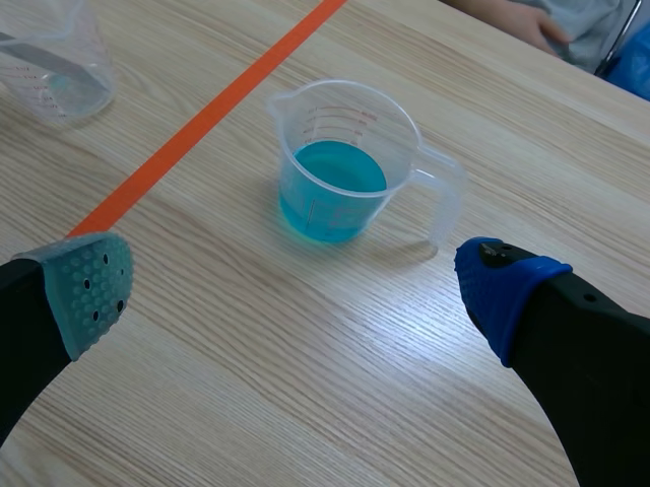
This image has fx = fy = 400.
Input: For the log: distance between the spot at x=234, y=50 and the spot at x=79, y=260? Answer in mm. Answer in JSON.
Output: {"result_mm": 359}
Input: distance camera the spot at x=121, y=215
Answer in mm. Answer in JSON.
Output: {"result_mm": 294}
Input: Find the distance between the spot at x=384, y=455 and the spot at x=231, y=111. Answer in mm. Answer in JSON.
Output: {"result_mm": 299}
